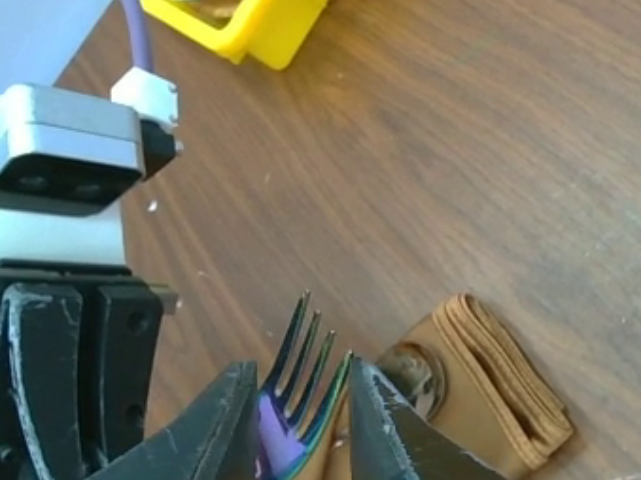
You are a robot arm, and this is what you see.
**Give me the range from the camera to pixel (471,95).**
Around 41.2 centimeters.

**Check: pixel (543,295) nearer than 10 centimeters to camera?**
No.

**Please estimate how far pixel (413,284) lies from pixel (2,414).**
Around 22.3 centimeters.

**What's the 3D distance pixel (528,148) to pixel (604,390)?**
Around 12.8 centimeters.

